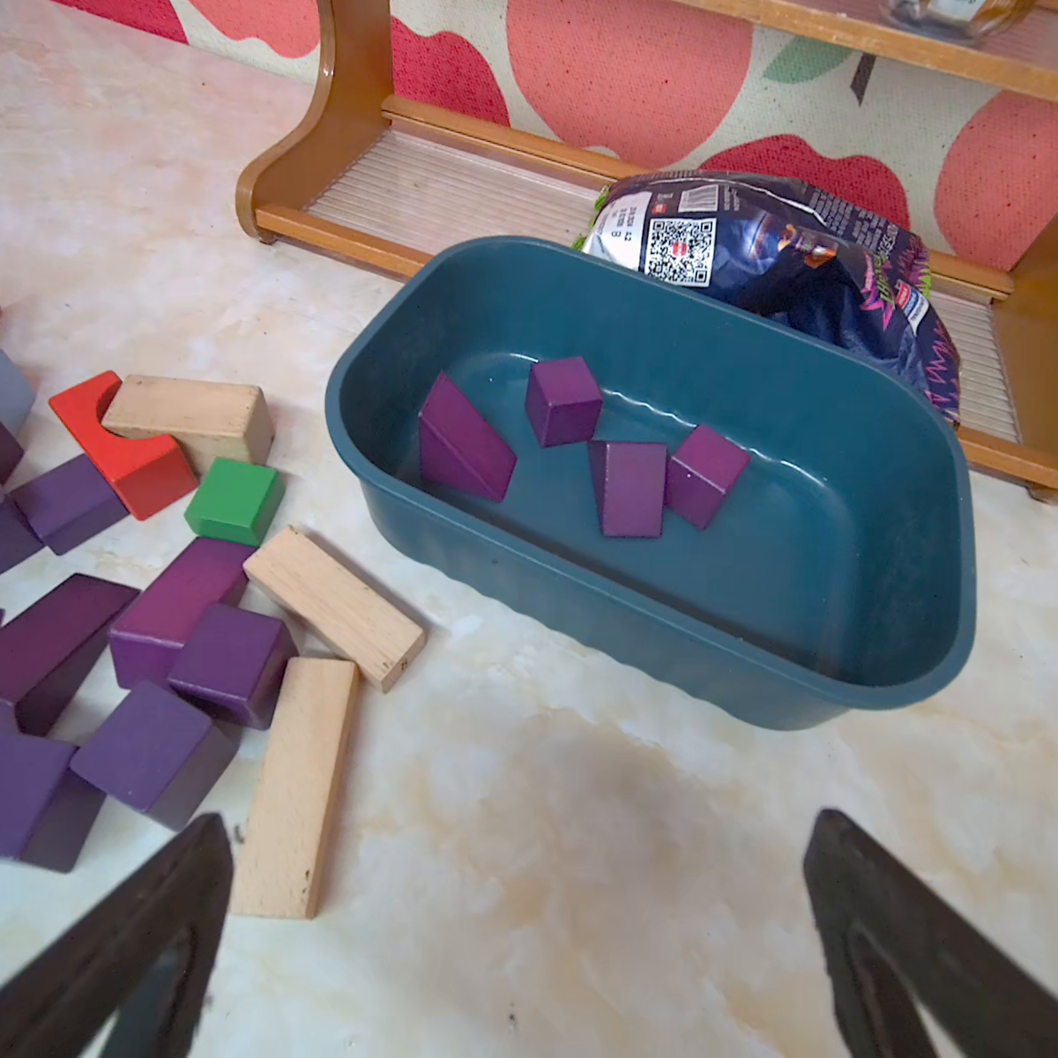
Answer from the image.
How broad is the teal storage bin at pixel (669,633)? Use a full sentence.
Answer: From the image, the width of the teal storage bin at pixel (669,633) is estimated at 166 mm.
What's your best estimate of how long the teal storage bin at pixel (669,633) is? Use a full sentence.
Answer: Physically, the teal storage bin at pixel (669,633) is about 246 mm in length.
